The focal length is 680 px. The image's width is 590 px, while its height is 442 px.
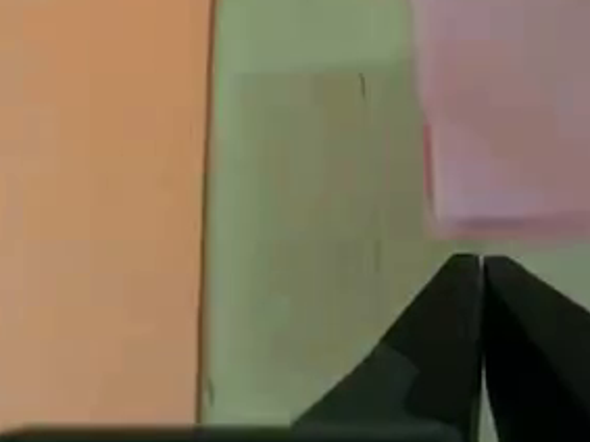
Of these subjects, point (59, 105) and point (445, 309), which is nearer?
point (445, 309)

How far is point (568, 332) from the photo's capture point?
0.073 m

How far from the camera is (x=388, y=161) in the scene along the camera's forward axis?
13.8 centimetres

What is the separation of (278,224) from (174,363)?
3.8cm

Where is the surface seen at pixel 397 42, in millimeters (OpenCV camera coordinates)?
(21, -37, 137)

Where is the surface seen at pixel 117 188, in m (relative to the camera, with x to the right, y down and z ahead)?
(-0.038, -0.007, 0.157)

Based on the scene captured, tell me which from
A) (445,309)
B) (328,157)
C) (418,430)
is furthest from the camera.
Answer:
(328,157)

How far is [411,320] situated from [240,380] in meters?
0.076

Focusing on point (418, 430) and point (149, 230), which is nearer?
point (418, 430)

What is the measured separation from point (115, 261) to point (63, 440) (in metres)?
0.123

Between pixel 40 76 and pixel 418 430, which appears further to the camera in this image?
pixel 40 76

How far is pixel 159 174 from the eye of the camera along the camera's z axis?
0.505 ft

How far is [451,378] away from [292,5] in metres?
0.101

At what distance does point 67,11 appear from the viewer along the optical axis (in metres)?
0.161

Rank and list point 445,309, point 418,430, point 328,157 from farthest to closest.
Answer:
point 328,157 > point 445,309 > point 418,430

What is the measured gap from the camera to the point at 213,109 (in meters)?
0.150

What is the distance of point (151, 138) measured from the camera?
155 mm

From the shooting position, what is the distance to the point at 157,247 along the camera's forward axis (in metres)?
0.154

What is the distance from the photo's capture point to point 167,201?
0.503ft

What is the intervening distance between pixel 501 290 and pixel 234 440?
59mm

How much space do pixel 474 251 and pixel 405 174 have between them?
21 millimetres

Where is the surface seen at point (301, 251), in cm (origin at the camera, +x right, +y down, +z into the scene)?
(0.2, 0.6, 14.3)

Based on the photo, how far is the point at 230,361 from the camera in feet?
0.487
